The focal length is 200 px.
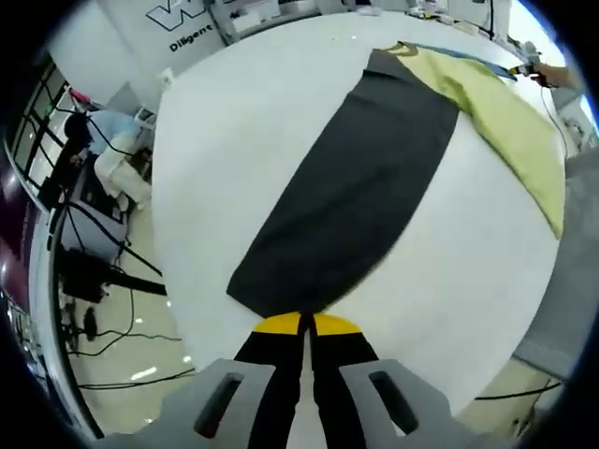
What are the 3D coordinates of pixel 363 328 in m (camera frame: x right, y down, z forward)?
(0.040, 0.070, 0.115)

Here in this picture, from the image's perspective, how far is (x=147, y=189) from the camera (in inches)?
52.90

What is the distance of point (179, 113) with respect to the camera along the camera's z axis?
32.5 cm

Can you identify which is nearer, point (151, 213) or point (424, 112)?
point (424, 112)

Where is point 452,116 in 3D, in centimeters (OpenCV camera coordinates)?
(18.2, -13.1, 16.4)

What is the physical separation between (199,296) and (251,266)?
6.2 centimetres

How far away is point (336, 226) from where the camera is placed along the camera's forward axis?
5.43 inches

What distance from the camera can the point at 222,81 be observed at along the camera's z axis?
335mm

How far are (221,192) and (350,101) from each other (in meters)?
0.174

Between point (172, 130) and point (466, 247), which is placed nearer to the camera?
point (466, 247)

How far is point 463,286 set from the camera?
0.106 metres

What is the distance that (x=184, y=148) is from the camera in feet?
0.810

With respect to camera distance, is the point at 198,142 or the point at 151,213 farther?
the point at 151,213

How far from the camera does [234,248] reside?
160 millimetres

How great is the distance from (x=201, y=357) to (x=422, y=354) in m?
0.175

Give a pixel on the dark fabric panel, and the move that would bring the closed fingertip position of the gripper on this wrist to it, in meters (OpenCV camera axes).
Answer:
[352, 196], offset (0.039, -0.070, 0.019)

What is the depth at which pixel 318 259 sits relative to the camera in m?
0.131

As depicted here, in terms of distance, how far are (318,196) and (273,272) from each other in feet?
0.213
